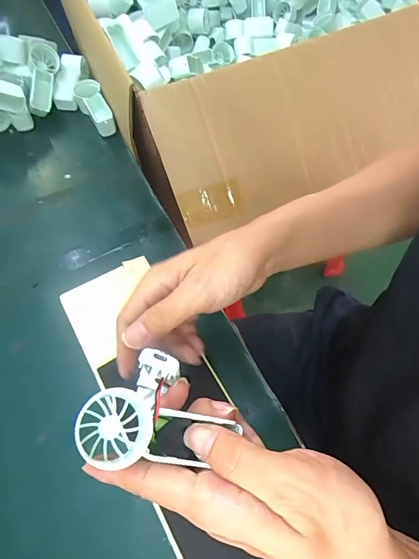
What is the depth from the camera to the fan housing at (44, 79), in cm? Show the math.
Edges: (43, 42), (43, 117)
Physical size across the line of sight ≈ 11.2 cm
Apparent size = 117 - 42 = 75 px
Focal length ≈ 360 px
Distance = focal length * physical size / apparent size = 360 * 11.2 / 75 = 53.8 cm
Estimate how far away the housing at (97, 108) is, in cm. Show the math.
Edges: (81, 79), (107, 137)
Physical size across the line of sight ≈ 9.4 cm
Apparent size = sqrt((107 - 81)^2 + (137 - 79)^2) = 64 px
Distance = focal length * physical size / apparent size = 360 * 9.4 / 64 = 52.9 cm
